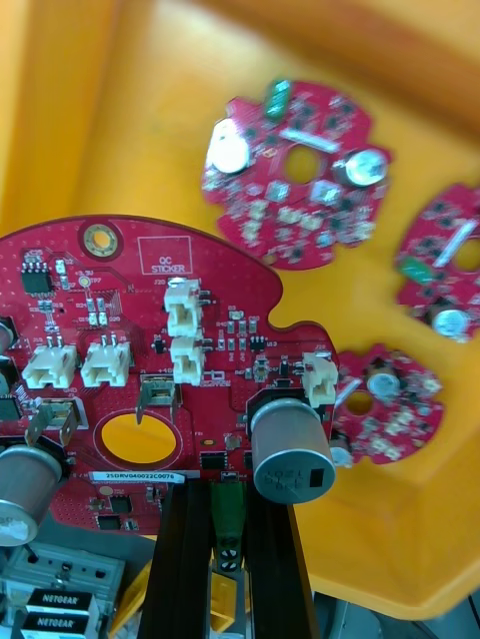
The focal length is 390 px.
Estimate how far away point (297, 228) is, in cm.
20.4
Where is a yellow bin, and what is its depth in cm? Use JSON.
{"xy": [82, 107], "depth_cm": 18.6}
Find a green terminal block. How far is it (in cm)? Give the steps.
Location: (277, 98)
Edges: (266, 97), (287, 102)
Apparent size = √((287 − 266)² + (102 − 97)²) = 22 px
Actual size ≈ 1.0 cm
Distance = focal length × actual size ÷ apparent size = 390 × 1.0 ÷ 22 = 17.7 cm
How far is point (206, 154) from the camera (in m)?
0.203
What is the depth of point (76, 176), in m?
0.210
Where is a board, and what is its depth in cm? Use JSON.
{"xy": [245, 163], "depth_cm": 18.1}
